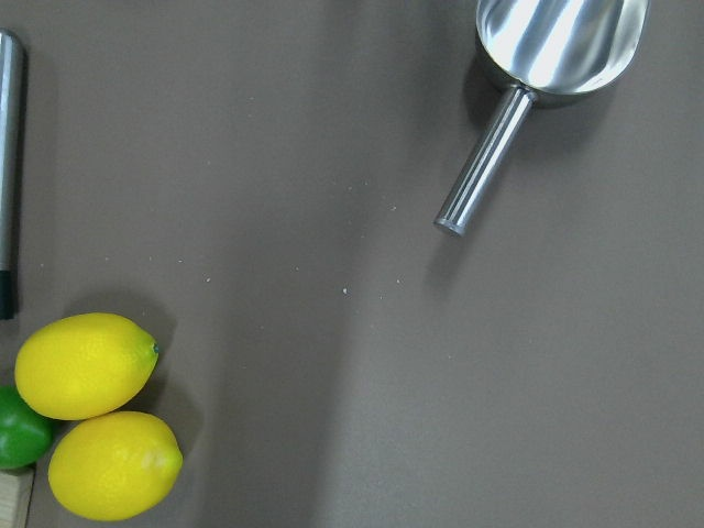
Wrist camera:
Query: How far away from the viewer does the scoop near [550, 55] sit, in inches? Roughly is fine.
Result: 12 in
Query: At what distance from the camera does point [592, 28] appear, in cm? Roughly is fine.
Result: 31 cm
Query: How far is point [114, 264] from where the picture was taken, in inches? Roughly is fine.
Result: 14 in
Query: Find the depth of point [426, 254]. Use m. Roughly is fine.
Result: 0.35 m
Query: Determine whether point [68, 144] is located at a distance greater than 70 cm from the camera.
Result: no
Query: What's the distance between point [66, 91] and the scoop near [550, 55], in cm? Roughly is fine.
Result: 34 cm
